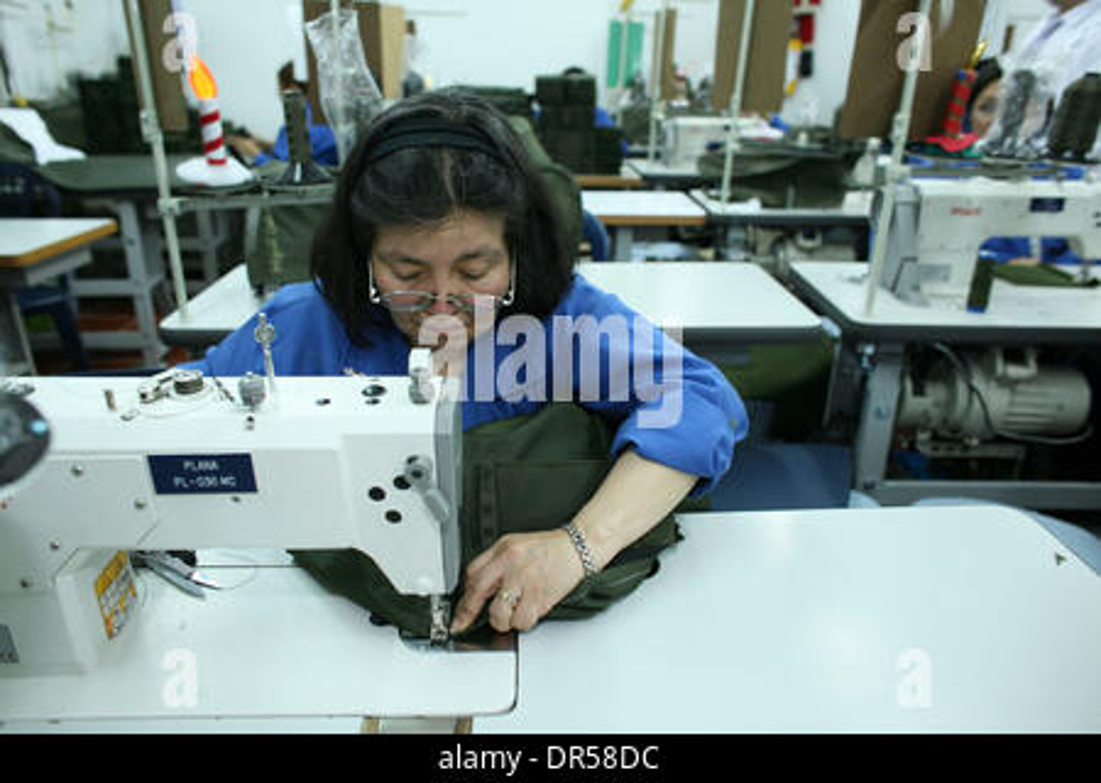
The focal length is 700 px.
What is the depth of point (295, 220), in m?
1.942
